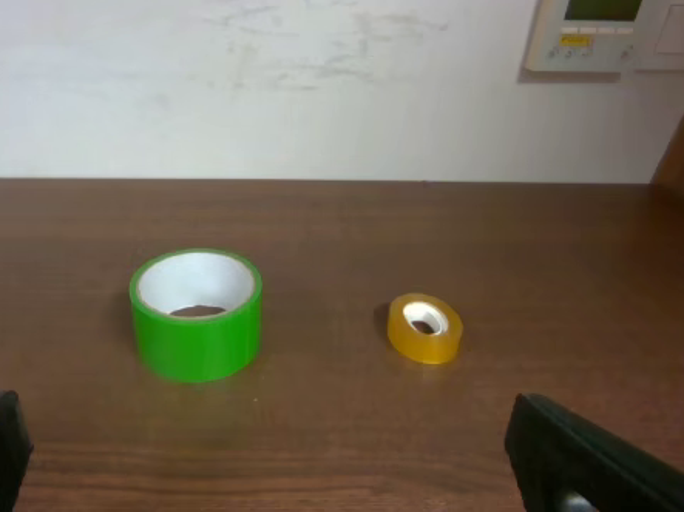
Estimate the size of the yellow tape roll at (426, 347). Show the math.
Real span: about 5.0 cm
Opposite edges: (388, 320), (459, 337)
Span in the image = sqrt((459 - 388)^2 + (337 - 320)^2) = 73 px
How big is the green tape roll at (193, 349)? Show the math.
Real span: about 8.2 cm
Opposite edges: (133, 315), (260, 315)
Span in the image = 260 - 133 = 127 px
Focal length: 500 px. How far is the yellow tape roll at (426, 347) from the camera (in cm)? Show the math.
Depth = focal length * real span / span in the image = 500 * 5.0 / 73 = 34.2 cm
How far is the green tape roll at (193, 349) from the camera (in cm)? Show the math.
Depth = focal length * real span / span in the image = 500 * 8.2 / 127 = 32.3 cm
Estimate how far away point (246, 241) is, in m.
0.50
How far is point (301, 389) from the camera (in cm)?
32.9
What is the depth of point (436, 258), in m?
0.48
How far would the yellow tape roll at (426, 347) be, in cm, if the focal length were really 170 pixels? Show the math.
Depth = focal length * real span / span in the image = 170 * 5.0 / 73 = 11.6 cm
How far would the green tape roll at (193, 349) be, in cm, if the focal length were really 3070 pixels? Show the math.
Depth = focal length * real span / span in the image = 3070 * 8.2 / 127 = 198.2 cm
